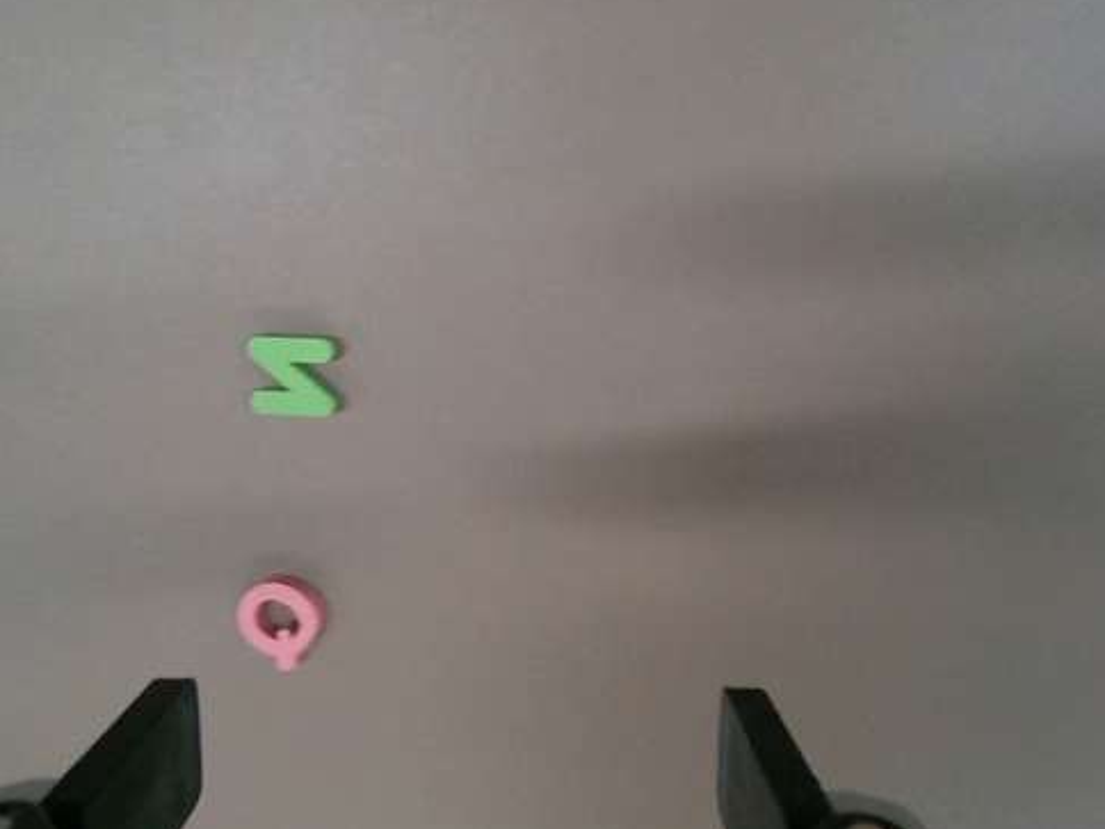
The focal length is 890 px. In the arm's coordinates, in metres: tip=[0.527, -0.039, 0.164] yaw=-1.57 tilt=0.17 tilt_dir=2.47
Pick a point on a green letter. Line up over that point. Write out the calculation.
Green letter: at (297, 380)
Where the gripper would land: (536, 461)
Offset right in the image ≈ -0.087 m
Offset up in the image ≈ 0.032 m
Image right, in the arm's axes = (cos(yaw), sin(yaw)) = (cos(-1.57), sin(-1.57)) = (0.001, -1.000)
Image up, in the arm's axes = (-sin(yaw), cos(yaw)) = (1.000, 0.001)
Move = offset right × image right + offset up × image up = -0.087 × (0.001, -1.000) + 0.032 × (1.000, 0.001) = (0.032, 0.087) m
Goal = tip + move = (0.527, -0.039) + (0.032, 0.087) = (0.559, 0.048) m
Distance to move = √(0.032² + 0.087²) = 0.093 m
Lined up before moving (within 0.02 m)? 0.093 ≥ 0.02, so no
